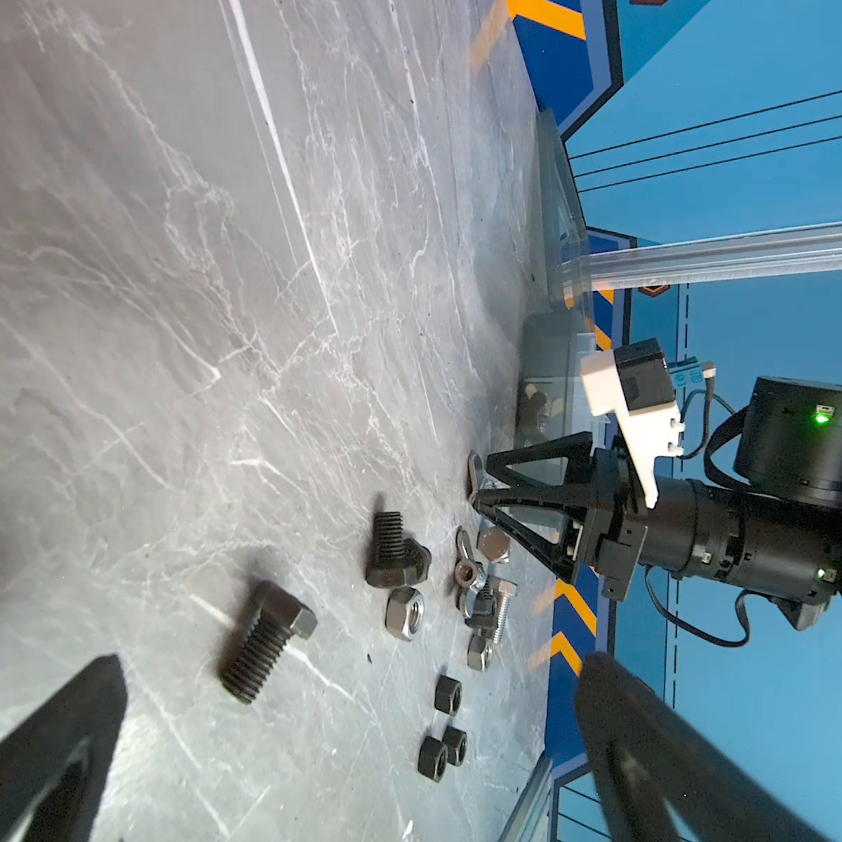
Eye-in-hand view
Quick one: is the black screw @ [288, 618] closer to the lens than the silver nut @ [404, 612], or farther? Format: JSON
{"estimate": "closer"}

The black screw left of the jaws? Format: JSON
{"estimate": true}

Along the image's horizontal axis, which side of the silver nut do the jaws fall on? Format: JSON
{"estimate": "left"}

